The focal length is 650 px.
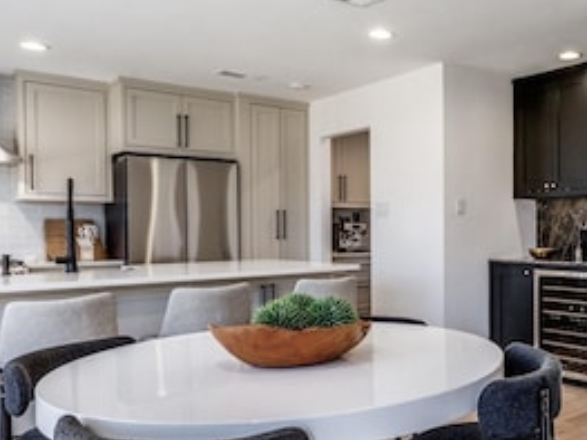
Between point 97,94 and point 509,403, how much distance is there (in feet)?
16.3

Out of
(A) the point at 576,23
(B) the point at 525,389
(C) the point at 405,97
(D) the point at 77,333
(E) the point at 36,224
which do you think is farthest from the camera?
(E) the point at 36,224

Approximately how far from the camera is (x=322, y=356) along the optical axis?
1.82m

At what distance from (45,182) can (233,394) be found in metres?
4.36

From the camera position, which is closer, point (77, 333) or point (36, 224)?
point (77, 333)

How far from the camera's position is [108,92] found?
576cm

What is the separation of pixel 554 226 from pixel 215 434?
4.33m

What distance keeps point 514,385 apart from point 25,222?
16.6 feet

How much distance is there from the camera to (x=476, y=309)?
15.5 ft

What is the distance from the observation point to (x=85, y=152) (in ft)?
18.7

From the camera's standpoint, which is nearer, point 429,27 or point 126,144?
point 429,27

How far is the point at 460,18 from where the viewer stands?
3.59 m

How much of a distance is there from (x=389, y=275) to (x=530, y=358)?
3340 millimetres

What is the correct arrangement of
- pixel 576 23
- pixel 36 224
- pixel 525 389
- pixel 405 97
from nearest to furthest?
pixel 525 389
pixel 576 23
pixel 405 97
pixel 36 224

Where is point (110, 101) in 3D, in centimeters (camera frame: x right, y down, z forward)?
(-136, -93, 572)

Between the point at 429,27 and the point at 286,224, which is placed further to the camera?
the point at 286,224

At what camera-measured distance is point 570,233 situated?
4903mm

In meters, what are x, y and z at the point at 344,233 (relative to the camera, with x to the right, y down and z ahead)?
(0.51, 0.13, 6.24)

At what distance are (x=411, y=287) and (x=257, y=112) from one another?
2.19 m

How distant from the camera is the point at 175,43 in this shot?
4.48 meters

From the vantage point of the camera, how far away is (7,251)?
575 cm

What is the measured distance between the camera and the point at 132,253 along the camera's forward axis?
5516mm

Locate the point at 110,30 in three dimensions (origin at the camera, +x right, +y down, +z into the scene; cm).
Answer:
(-101, -111, 427)
